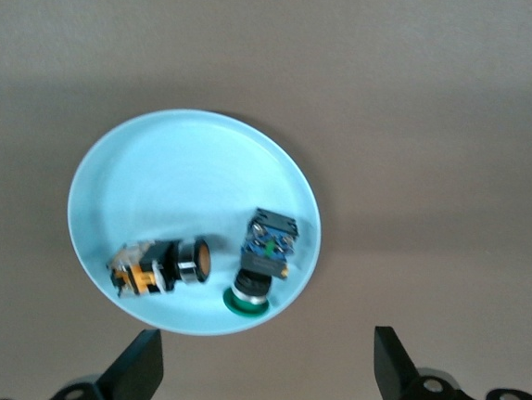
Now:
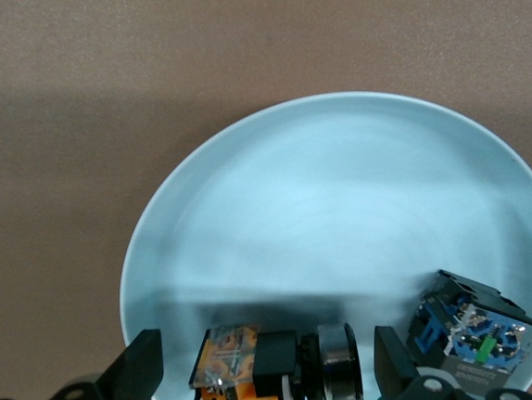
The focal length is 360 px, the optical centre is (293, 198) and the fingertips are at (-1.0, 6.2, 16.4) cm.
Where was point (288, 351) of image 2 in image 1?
[162, 250]
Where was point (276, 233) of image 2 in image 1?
[161, 183]
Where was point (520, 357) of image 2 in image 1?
[290, 254]
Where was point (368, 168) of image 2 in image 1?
[208, 149]
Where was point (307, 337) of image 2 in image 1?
[176, 244]
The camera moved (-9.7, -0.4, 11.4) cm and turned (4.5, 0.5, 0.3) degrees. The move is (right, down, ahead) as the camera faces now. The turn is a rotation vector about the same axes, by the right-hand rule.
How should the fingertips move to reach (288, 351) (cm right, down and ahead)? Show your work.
Match in image 1: (162, 250)
Lens distortion: small
With the camera's turn undone = (162, 250) rotated by (-4.5, -0.5, -0.3) degrees = (157, 280)
Parallax in x = 157 - 288 = -131 px
Pixels from centre = 157 - 293 = -136 px
Depth = (focal length * move right - pixels from centre * move ahead) / parallax = (360 * (-9.7) - (-136) * 11.4) / (-131) = (-3492 - (-1550.4)) / (-131) = -1941.6 / (-131) = 14.8 cm
Right of the camera = (x - centre x) * depth / focal length = (288 - 293) * 14.8 / 360 = -0.2 cm
Down from the camera = (y - centre y) * depth / focal length = (351 - 198) * 14.8 / 360 = 6.3 cm
Offset = (right, down, depth) - fingertips = (-0.2, 6.3, 14.8) - (-1.0, 6.2, 16.4) = (0.8, 0.1, -1.6) cm
Is that point where the fingertips would close? yes
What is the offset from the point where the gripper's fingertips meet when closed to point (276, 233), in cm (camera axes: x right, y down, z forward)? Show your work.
Match in image 1: (161, 183)
Lens distortion: small
With the camera's turn undone = (161, 183) rotated by (-4.5, -0.5, -0.3) degrees = (157, 212)
Parallax in x = 157 - 276 = -119 px
Pixels from centre = 157 - 293 = -136 px
Depth = (focal length * move right - pixels from centre * move ahead) / parallax = (360 * (-9.7) - (-136) * 11.4) / (-119) = (-3492 - (-1550.4)) / (-119) = -1941.6 / (-119) = 16.3 cm
Right of the camera = (x - centre x) * depth / focal length = (276 - 293) * 16.3 / 360 = -0.8 cm
Down from the camera = (y - centre y) * depth / focal length = (233 - 198) * 16.3 / 360 = 1.6 cm
Offset = (right, down, depth) - fingertips = (-0.8, 1.6, 16.3) - (-1.0, 6.2, 16.4) = (0.2, -4.6, -0.1) cm
Is that point where the fingertips would close? no
